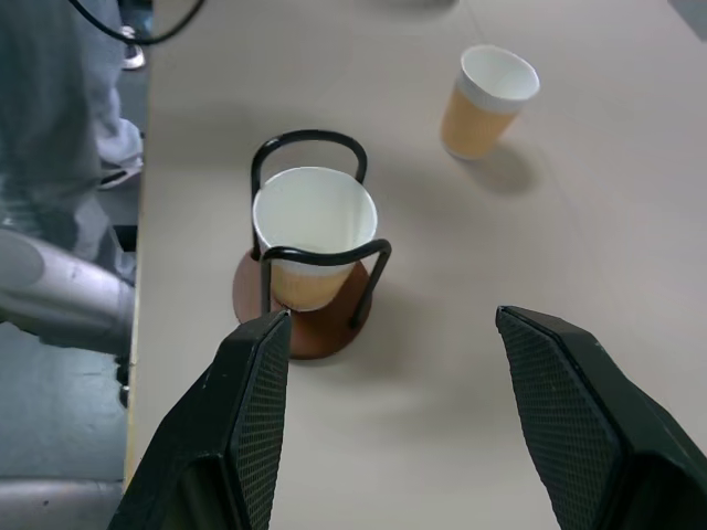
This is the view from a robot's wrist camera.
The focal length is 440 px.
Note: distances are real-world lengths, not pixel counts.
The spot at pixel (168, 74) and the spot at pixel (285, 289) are 275 millimeters apart.
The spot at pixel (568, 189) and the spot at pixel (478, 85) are 150 millimeters apart.
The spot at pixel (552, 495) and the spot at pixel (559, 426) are 14 millimeters apart.
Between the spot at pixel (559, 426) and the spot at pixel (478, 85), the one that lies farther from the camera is the spot at pixel (478, 85).
